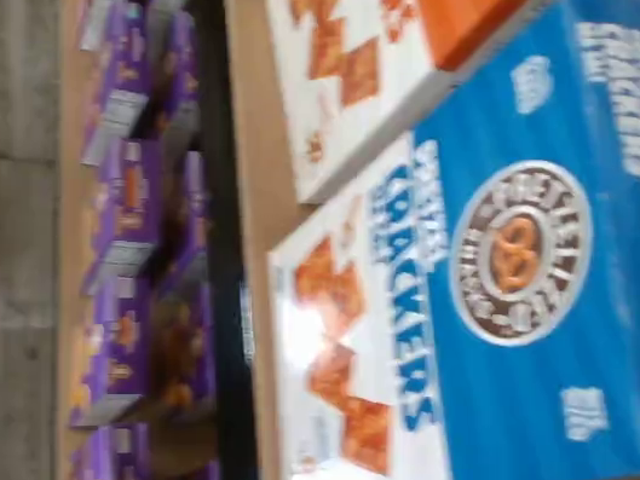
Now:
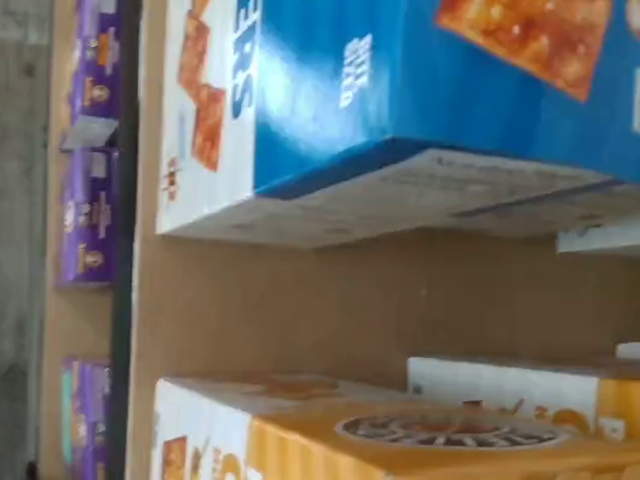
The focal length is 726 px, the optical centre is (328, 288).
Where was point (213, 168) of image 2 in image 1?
[381, 472]
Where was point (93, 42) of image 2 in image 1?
[115, 326]
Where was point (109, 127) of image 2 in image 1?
[129, 402]
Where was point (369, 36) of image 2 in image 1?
[597, 389]
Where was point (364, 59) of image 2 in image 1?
[597, 407]
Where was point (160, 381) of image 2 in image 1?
out of view
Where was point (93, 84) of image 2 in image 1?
[116, 364]
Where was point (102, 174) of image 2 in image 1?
[127, 449]
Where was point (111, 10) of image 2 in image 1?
[130, 295]
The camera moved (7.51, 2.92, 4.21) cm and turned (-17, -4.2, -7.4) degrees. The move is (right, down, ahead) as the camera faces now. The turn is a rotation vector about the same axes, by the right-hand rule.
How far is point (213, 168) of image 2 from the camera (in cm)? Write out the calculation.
Same point in image 1: (381, 472)
Lens distortion: small
Without the rotation = (381, 472) rotated by (17, 4.2, 7.4) degrees = (423, 262)
Shift in x = 423 - 213 = 210 px
Pixels from centre = 423 - 328 = 95 px
Depth = (focal length * move right - pixels from centre * move ahead) / shift = (726 * 7.51 - 95 * 4.21) / 210 = (5452.26 - 399.95) / 210 = 5052.31 / 210 = 24.1 cm
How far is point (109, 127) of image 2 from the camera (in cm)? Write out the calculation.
Same point in image 1: (129, 402)
Lens distortion: small
Without the rotation = (129, 402) rotated by (17, 4.2, 7.4) degrees = (186, 162)
Shift in x = 186 - 109 = 77 px
Pixels from centre = 186 - 328 = -142 px
Depth = (focal length * move right - pixels from centre * move ahead) / shift = (726 * 7.51 - (-142) * 4.21) / 77 = (5452.26 - (-597.82)) / 77 = 6050.08 / 77 = 78.6 cm
